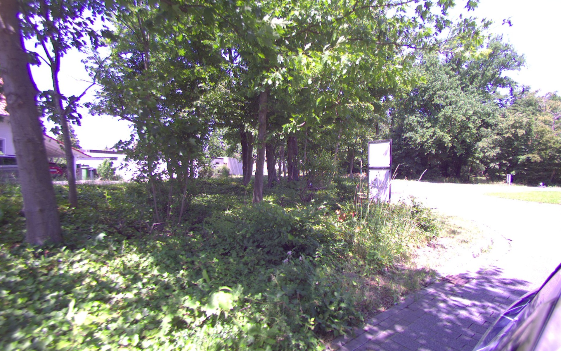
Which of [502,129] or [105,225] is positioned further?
[502,129]

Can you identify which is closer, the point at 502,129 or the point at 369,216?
the point at 369,216

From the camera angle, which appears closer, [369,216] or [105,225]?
[105,225]

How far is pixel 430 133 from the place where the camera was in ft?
114

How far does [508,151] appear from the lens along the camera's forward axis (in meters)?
31.6

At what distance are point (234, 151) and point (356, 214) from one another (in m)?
16.7

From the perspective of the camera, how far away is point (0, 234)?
470cm

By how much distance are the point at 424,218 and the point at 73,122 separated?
9733mm

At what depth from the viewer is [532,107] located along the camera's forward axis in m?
33.9

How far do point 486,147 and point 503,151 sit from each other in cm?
161

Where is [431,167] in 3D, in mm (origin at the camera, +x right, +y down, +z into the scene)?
(22162, -679, 41495)

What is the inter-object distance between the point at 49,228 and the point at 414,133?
3959 cm

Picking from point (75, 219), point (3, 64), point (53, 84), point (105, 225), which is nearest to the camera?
point (3, 64)

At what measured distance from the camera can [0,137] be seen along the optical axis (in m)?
18.9

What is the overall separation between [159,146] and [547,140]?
37194 millimetres

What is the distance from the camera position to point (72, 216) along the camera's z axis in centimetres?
631

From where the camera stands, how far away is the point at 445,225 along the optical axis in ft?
23.6

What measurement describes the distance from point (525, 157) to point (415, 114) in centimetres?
1250

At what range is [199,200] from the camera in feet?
33.2

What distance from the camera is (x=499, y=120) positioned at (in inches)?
1270

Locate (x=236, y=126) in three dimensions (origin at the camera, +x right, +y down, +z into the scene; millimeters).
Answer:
(-1964, -2137, 14219)

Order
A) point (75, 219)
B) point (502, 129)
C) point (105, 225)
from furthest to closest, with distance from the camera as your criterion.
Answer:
1. point (502, 129)
2. point (75, 219)
3. point (105, 225)

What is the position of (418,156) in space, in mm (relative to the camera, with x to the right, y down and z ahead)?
(19226, -1993, 39206)
